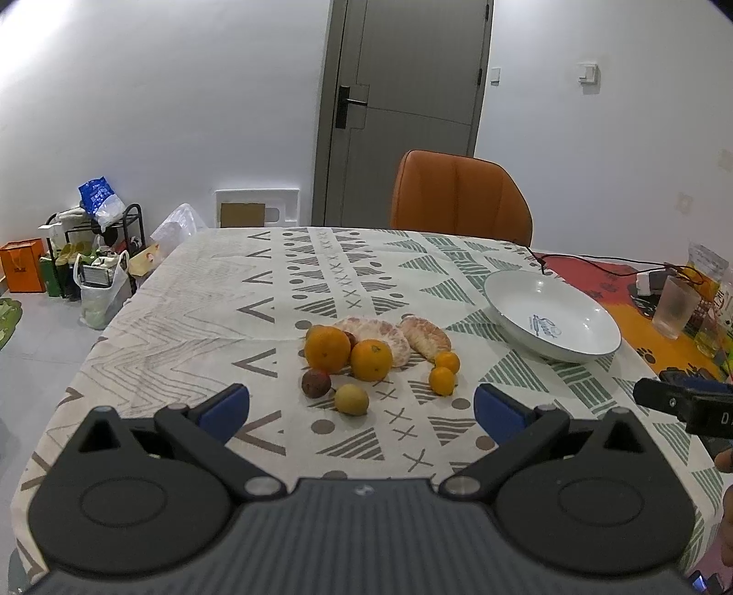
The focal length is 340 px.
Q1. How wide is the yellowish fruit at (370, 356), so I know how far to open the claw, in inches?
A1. 1.5 inches

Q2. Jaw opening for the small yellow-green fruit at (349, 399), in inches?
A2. 1.1 inches

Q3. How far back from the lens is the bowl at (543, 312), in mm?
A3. 454 millimetres

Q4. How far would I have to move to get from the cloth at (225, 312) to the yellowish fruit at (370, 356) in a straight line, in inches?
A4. 7.2 inches

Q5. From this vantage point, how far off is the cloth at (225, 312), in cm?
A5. 37.1 centimetres

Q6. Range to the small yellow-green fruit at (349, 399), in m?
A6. 0.267 metres

